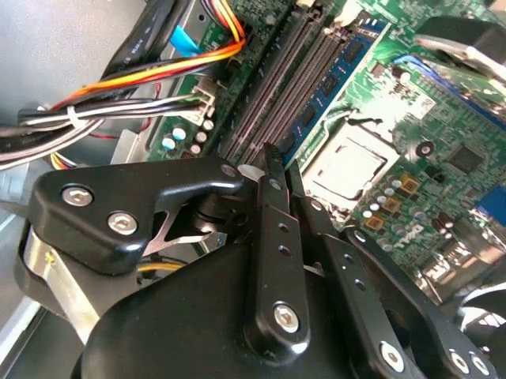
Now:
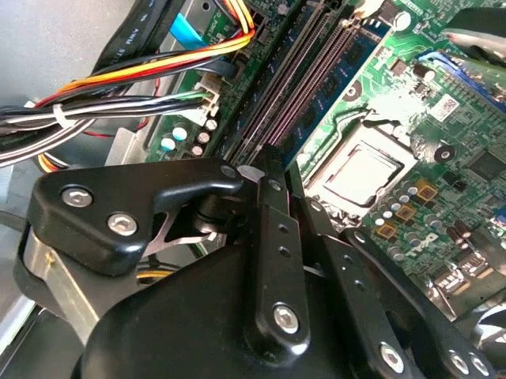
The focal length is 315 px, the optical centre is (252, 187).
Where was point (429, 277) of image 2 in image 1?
[418, 267]
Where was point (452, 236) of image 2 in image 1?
[436, 227]
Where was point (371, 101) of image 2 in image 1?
[355, 101]
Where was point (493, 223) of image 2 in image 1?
[475, 214]
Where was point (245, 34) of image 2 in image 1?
[237, 42]
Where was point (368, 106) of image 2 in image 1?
[352, 106]
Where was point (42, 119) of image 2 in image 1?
[57, 120]
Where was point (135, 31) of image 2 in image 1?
[140, 41]
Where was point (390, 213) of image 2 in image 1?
[376, 206]
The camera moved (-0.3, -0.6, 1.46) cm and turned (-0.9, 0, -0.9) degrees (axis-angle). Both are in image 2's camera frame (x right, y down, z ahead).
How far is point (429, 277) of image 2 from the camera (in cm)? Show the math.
Match in image 1: (418, 267)
Lens distortion: small
With the camera's turn undone = (418, 267) rotated by (0.9, 0, 0.9) degrees = (416, 264)
Shift in x = 416 - 429 = -13 px
Pixels from centre = 416 - 252 = 164 px
Depth = (focal length * move right - pixels from centre * move ahead) / shift = (315 * (-0.3) - 164 * 1.46) / (-13) = (-94.5 - 239.44) / (-13) = -333.94 / (-13) = 25.7 cm
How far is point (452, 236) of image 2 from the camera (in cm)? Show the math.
Match in image 1: (436, 227)
Lens distortion: small
With the camera's turn undone = (436, 227) rotated by (0.9, 0, 0.9) degrees = (435, 225)
Shift in x = 435 - 452 = -17 px
Pixels from centre = 435 - 252 = 183 px
Depth = (focal length * move right - pixels from centre * move ahead) / shift = (315 * (-0.3) - 183 * 1.46) / (-17) = (-94.5 - 267.18) / (-17) = -361.68 / (-17) = 21.3 cm
